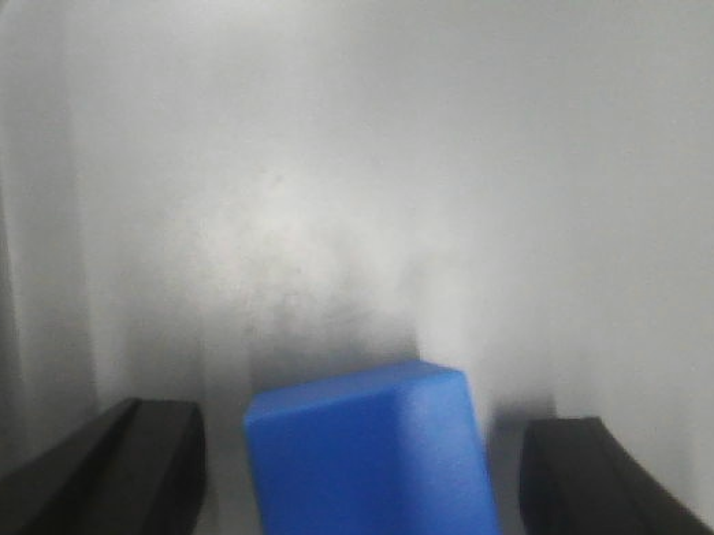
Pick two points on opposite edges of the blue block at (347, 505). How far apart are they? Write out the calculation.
True size ≈ 3.6 cm
Edges: (263, 524), (487, 476)
Apparent size = √((487 - 263)² + (524 - 476)²) = 229 px
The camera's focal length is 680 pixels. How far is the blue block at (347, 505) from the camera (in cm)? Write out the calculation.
Depth = focal length × true size / apparent size = 680 × 3.6 / 229 = 10.7 cm
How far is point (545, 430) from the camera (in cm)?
11.0
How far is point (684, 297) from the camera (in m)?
0.141
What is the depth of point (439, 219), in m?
0.140
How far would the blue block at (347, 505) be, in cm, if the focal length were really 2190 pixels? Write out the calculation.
Depth = focal length × true size / apparent size = 2190 × 3.6 / 229 = 34.4 cm
